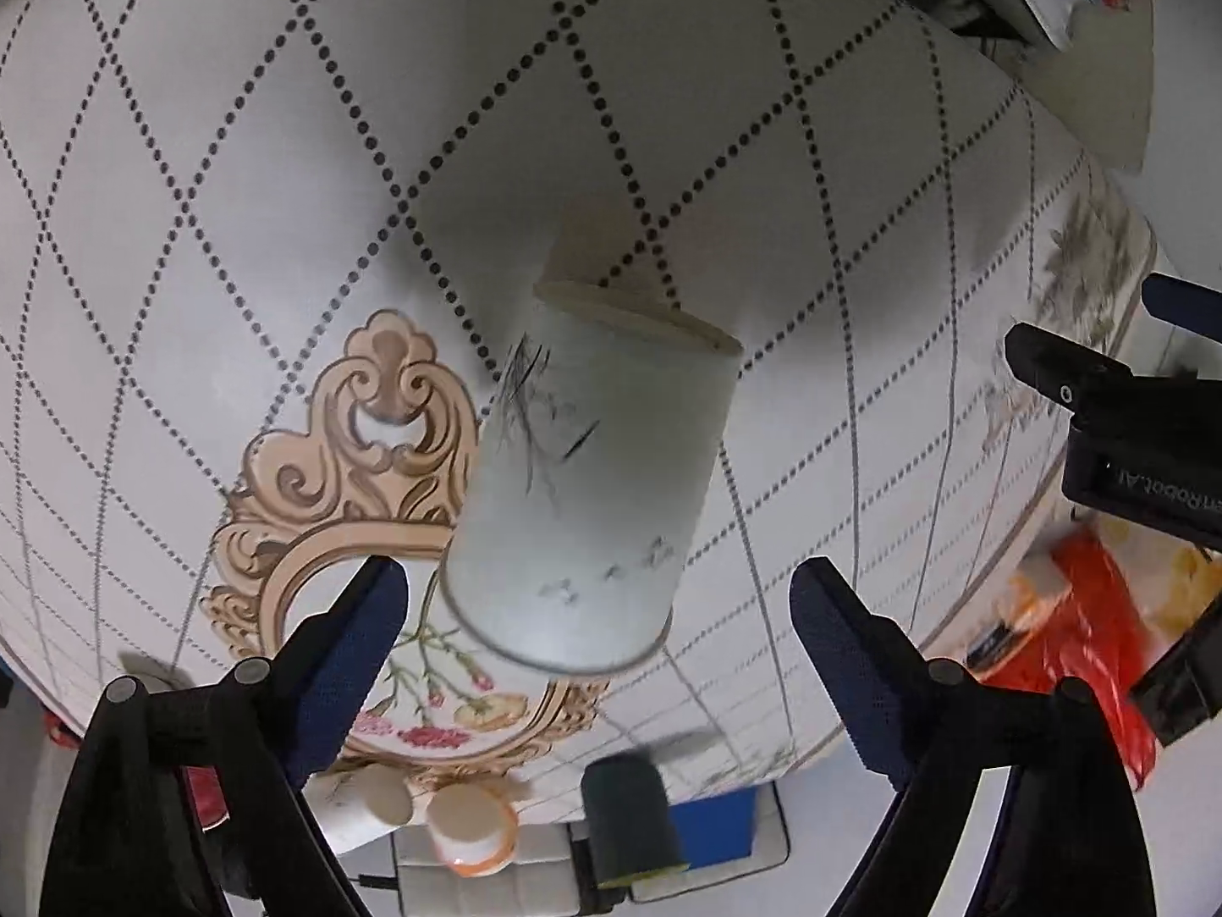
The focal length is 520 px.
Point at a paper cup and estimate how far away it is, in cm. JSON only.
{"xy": [598, 449], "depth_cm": 10.8}
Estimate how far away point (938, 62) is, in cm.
11.5
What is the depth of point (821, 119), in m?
0.126
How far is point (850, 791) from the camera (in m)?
0.762
